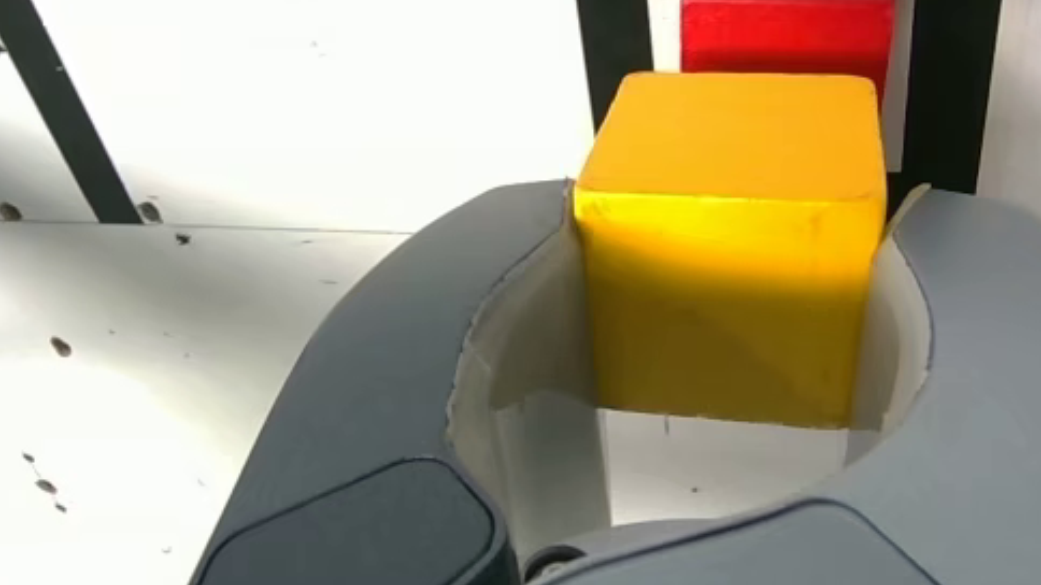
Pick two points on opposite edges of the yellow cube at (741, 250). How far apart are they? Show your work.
True size ≈ 3.6 cm
Edge pixels: (583, 250), (878, 250)
Size in the image = 878 - 583 = 295 px
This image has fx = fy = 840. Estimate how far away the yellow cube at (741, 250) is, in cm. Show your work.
Depth = focal length * true size / size in the image = 840 * 3.6 / 295 = 10.3 cm
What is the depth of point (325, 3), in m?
0.226
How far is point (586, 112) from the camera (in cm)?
22.6
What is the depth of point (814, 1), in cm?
15.5
